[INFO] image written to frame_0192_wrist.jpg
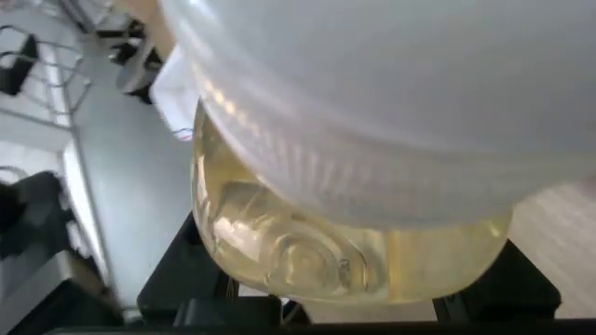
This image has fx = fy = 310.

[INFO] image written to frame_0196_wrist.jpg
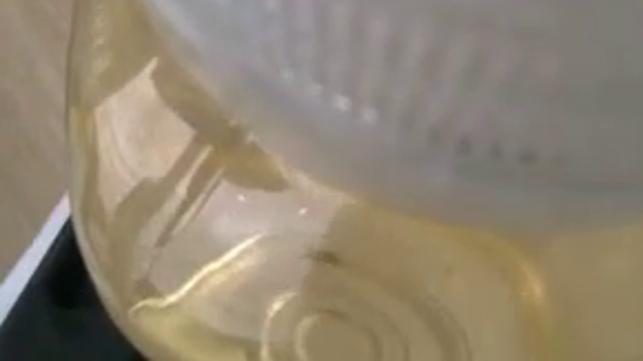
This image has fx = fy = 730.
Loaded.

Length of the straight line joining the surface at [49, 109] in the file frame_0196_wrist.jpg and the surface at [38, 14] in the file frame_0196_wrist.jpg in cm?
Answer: About 7.3 cm.
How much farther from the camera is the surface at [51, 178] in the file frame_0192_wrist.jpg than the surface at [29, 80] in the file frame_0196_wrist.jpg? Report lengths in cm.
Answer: 27.7 cm.
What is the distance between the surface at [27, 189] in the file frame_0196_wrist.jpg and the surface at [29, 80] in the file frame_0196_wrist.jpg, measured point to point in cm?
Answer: About 6.9 cm.
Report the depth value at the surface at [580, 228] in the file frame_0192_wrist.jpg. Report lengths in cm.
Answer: About 22.9 cm.
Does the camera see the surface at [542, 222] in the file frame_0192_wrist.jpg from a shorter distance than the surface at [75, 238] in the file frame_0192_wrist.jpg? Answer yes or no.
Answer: Yes.
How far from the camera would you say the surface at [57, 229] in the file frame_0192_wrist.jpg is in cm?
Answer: About 59.3 cm.
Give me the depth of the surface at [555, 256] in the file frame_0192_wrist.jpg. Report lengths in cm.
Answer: About 23.2 cm.
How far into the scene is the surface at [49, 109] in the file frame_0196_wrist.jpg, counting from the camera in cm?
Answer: About 38.4 cm.
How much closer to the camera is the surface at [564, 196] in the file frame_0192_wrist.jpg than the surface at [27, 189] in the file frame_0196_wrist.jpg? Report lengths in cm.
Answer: 12.9 cm.
